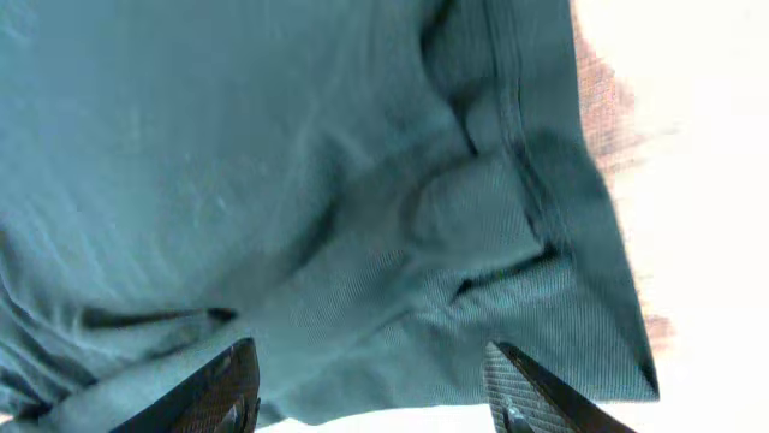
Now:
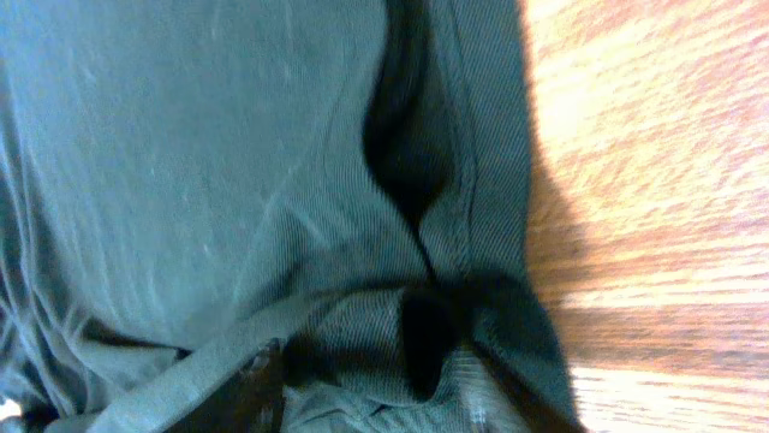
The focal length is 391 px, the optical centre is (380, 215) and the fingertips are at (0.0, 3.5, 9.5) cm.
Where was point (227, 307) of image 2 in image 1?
[261, 260]
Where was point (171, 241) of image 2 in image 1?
[175, 205]
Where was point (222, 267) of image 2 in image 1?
[247, 217]
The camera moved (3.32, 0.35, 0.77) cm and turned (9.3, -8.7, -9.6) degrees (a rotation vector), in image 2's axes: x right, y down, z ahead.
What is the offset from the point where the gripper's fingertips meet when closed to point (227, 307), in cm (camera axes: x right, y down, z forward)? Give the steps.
Match in image 1: (261, 260)
Lens distortion: small
Without the rotation = (261, 260) rotated by (-9.3, 8.7, 9.6) degrees = (310, 307)
Disparity in x = 310 − 227 = 83 px
Pixels from centre = 310 − 380 = -70 px
Depth = (focal length × move right − pixels from centre × move ahead) ÷ disparity = (391 × 3.32 − (-70) × 0.77) ÷ 83 = (1298.12 − (-53.9)) ÷ 83 = 1352.02 ÷ 83 = 16.3 cm
Right of the camera = (x − centre x) × depth ÷ focal length = (227 − 380) × 16.3 ÷ 391 = -6.4 cm
Down from the camera = (y − centre y) × depth ÷ focal length = (307 − 215) × 16.3 ÷ 391 = 3.8 cm
Offset = (right, down, depth) − fingertips = (-6.4, 3.8, 16.3) − (0.0, 3.5, 9.5) = (-6.4, 0.3, 6.8) cm
Between the fingers? no
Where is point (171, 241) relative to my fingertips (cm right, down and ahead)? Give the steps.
Match in image 1: (175, 205)
Lens distortion: small
Without the rotation = (175, 205) rotated by (-9.3, 8.7, 9.6) degrees = (244, 240)
Disparity in x = 244 − 171 = 73 px
Pixels from centre = 244 − 380 = -136 px
Depth = (focal length × move right − pixels from centre × move ahead) ÷ disparity = (391 × 3.32 − (-136) × 0.77) ÷ 73 = (1298.12 − (-104.72)) ÷ 73 = 1402.84 ÷ 73 = 19.2 cm
Right of the camera = (x − centre x) × depth ÷ focal length = (171 − 380) × 19.2 ÷ 391 = -10.3 cm
Down from the camera = (y − centre y) × depth ÷ focal length = (241 − 215) × 19.2 ÷ 391 = 1.3 cm
Offset = (right, down, depth) − fingertips = (-10.3, 1.3, 19.2) − (0.0, 3.5, 9.5) = (-10.3, -2.2, 9.7) cm
Between the fingers? no
